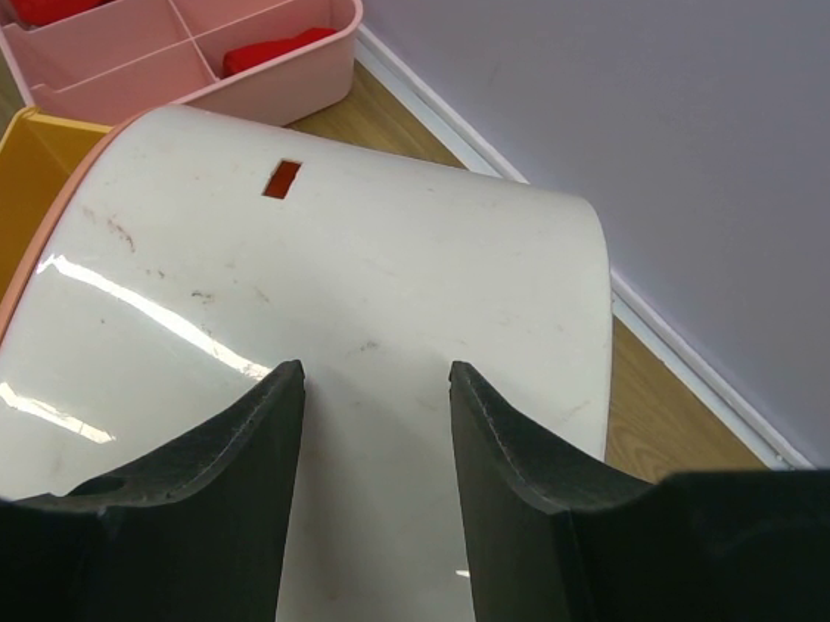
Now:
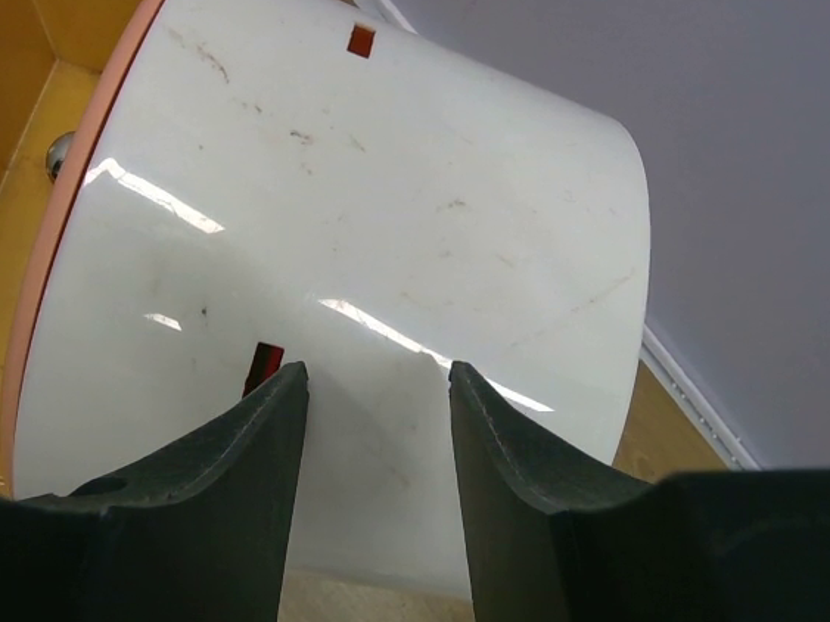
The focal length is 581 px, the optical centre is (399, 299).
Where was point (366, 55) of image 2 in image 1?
[282, 195]
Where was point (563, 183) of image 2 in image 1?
[500, 305]
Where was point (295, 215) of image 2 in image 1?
[194, 380]
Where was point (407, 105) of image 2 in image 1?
[321, 243]
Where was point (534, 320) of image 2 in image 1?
hidden
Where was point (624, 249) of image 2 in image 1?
[574, 376]
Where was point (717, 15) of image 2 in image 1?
[739, 56]
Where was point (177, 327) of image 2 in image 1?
hidden
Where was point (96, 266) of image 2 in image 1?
[6, 448]
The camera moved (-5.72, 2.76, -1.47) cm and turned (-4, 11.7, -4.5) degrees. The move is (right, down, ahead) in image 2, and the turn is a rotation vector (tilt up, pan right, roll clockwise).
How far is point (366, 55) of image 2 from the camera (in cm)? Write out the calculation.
Same point in image 1: (282, 195)
Lens distortion: small
Corrected for the turn = (282, 195) rotated by (4, -11.7, 4.5) degrees = (160, 130)
Parallax in x = 160 - 366 = -206 px
Pixels from centre = 160 - 399 = -239 px
Depth = (focal length * move right - pixels from centre * move ahead) / parallax = (581 * (-5.72) - (-239) * (-1.47)) / (-206) = (-3323.32 - 351.33) / (-206) = -3674.65 / (-206) = 17.8 cm
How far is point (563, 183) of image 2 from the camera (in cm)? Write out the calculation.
Same point in image 1: (500, 305)
Lens distortion: small
Corrected for the turn = (500, 305) rotated by (4, -11.7, 4.5) degrees = (381, 268)
Parallax in x = 381 - 563 = -182 px
Pixels from centre = 381 - 399 = -18 px
Depth = (focal length * move right - pixels from centre * move ahead) / parallax = (581 * (-5.72) - (-18) * (-1.47)) / (-182) = (-3323.32 - 26.46) / (-182) = -3349.78 / (-182) = 18.4 cm
